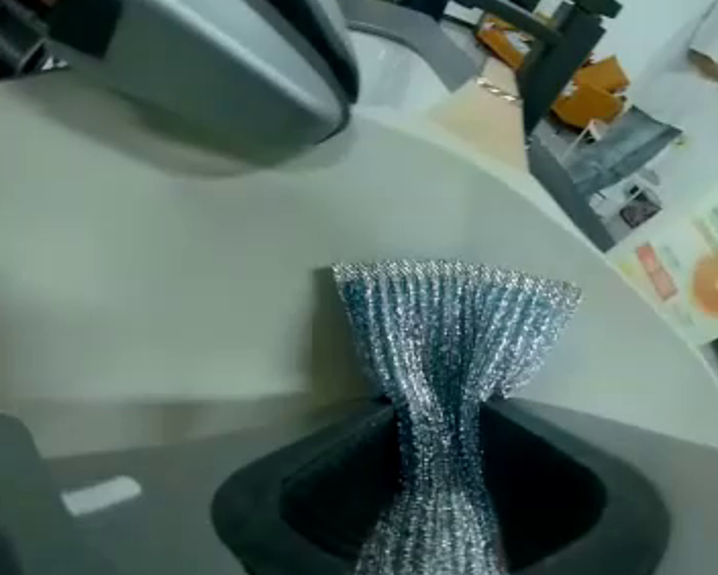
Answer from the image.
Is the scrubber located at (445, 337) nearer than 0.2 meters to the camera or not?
Yes.
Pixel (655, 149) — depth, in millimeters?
906 millimeters.
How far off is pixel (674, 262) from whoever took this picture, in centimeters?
12.8 centimeters.
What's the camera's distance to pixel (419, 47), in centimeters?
38.7 centimeters.
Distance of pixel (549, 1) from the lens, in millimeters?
1990 millimeters.
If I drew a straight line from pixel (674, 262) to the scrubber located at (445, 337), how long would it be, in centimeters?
17.1 centimeters.
